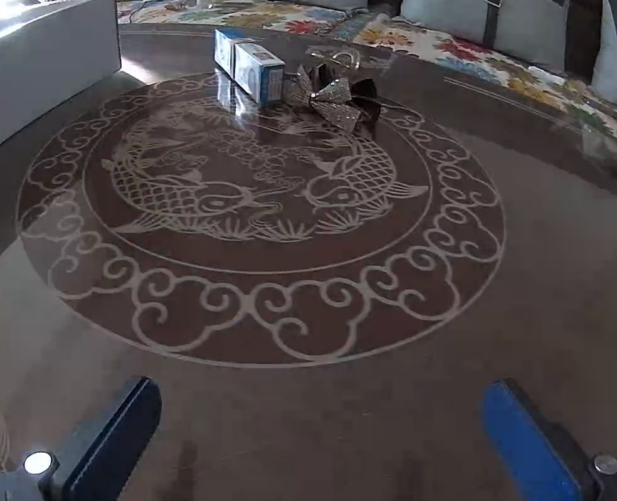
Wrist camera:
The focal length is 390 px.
[request] Next, the distance between the table located at [563, 340] and the point at [332, 263]. No need to be exact.
[reply] About 135 millimetres apart.
[request] closer one? the point at [210, 93] / the table located at [563, 340]
[reply] That's the table located at [563, 340].
[request] What's the depth to the point at [564, 19]? No need to be exact.
[reply] It's 885 millimetres away.
[request] Quick one: depth of the point at [169, 291]? No need to be exact.
[reply] It's 176 millimetres away.
